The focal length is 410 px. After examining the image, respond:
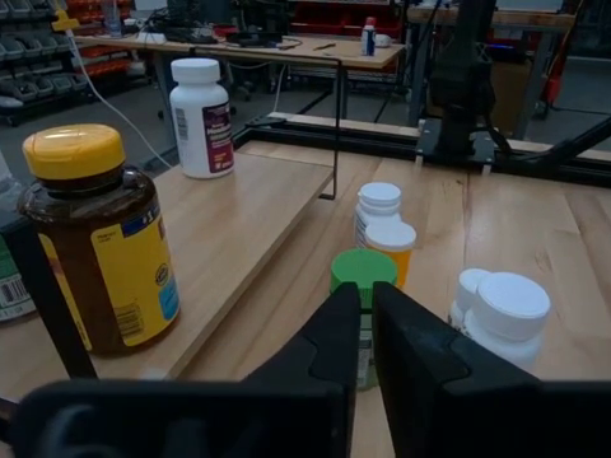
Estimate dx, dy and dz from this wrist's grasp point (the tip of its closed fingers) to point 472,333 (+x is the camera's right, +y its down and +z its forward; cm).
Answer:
(8.9, 4.7, 14.8)

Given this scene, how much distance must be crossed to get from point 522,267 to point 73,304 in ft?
1.35

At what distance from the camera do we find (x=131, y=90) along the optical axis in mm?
4087

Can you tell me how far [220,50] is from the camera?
1960mm

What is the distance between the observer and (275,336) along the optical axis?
35.2 centimetres

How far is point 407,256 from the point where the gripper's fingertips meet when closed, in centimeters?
26.0

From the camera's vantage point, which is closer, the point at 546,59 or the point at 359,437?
the point at 359,437

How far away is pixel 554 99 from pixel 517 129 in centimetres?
187.1

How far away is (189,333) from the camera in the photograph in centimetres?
29.3

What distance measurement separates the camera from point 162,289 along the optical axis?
0.27 metres

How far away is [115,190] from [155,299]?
2.95 inches

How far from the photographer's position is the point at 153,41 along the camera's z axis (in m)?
2.14

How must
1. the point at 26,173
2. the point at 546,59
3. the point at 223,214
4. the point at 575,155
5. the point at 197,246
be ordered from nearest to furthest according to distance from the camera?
the point at 197,246 < the point at 223,214 < the point at 575,155 < the point at 546,59 < the point at 26,173

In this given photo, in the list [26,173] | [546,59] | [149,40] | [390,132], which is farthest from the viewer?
[26,173]

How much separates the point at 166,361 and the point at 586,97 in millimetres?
4480

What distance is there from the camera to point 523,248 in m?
0.46

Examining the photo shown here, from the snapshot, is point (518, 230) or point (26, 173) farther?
point (26, 173)

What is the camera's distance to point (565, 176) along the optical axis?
24.29 inches

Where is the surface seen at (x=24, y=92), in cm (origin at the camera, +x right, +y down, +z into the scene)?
(-223.2, -109.1, 342.8)

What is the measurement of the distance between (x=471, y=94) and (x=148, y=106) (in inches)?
140.51

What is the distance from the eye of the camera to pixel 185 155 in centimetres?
50.2

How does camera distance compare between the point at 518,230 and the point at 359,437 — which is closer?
the point at 359,437

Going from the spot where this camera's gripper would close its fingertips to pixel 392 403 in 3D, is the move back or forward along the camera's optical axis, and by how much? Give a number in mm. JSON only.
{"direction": "back", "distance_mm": 24}

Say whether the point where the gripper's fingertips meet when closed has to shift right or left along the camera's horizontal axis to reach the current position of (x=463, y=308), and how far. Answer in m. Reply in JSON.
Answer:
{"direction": "right", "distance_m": 0.100}

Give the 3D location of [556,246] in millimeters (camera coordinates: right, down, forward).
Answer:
(298, 20, 466)

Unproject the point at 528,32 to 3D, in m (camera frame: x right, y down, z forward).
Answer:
(1.186, -1.045, 2.105)

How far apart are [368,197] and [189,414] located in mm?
363
